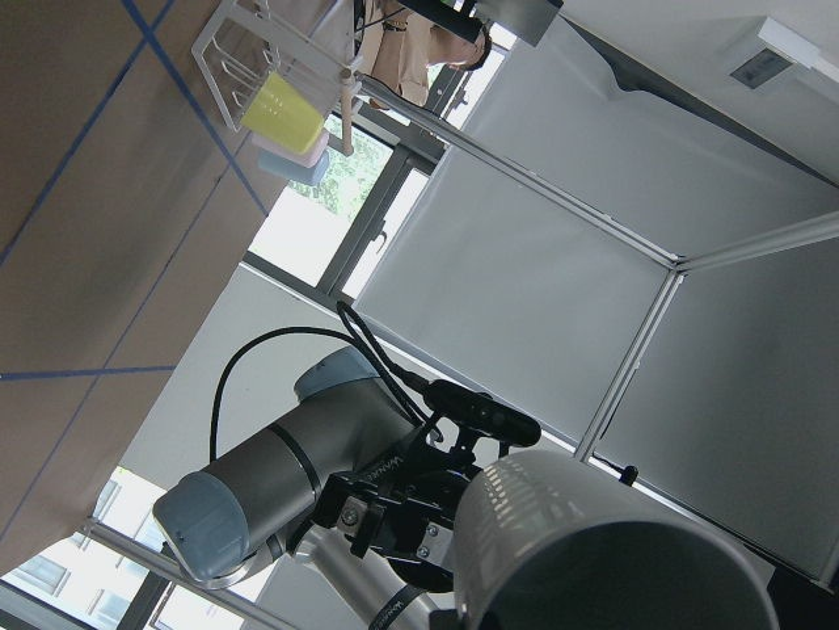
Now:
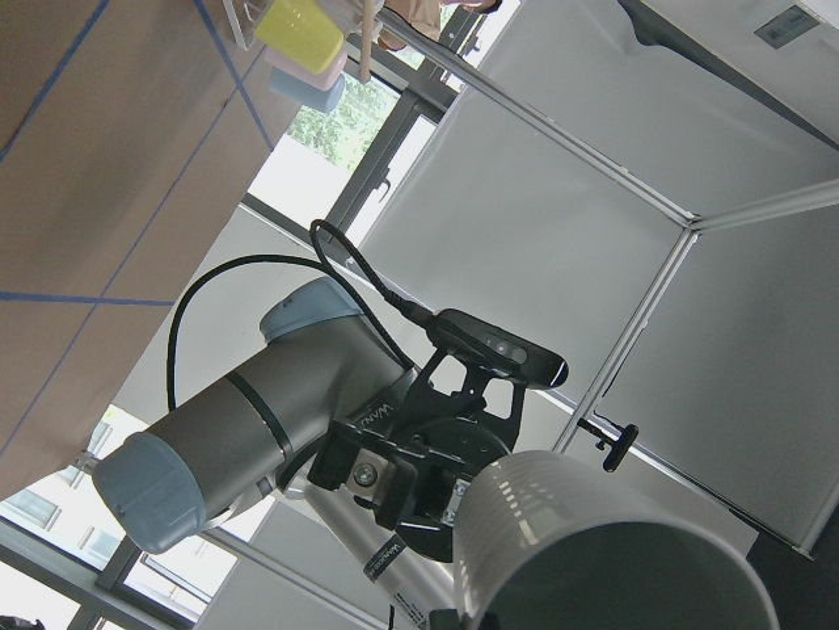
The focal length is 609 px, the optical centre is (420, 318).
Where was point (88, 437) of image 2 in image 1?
[94, 503]
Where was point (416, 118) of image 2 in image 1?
[409, 171]
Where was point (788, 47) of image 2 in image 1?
[764, 87]
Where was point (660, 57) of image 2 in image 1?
[640, 100]
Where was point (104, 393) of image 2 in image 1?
[108, 458]
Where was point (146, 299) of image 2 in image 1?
[148, 366]
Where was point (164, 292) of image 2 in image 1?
[166, 357]
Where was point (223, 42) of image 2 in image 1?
[214, 127]
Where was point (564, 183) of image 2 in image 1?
[556, 226]
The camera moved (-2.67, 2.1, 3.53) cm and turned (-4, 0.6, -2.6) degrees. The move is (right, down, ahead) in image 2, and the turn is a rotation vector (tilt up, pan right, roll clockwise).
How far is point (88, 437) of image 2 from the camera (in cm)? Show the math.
Match in image 1: (94, 503)
Lens distortion: small
Corrected for the turn = (94, 503) rotated by (4, -0.6, 2.6) degrees = (85, 444)
Parallax in y = 444 - 437 = 7 px, too small to triangulate
Estimated depth ≈ 129.8 cm
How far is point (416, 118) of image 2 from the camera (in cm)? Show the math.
Match in image 1: (409, 171)
Lens distortion: small
Corrected for the turn = (409, 171) rotated by (4, -0.6, 2.6) degrees = (410, 125)
Parallax in y = 125 - 118 = 7 px, too small to triangulate
Estimated depth ≈ 284.9 cm
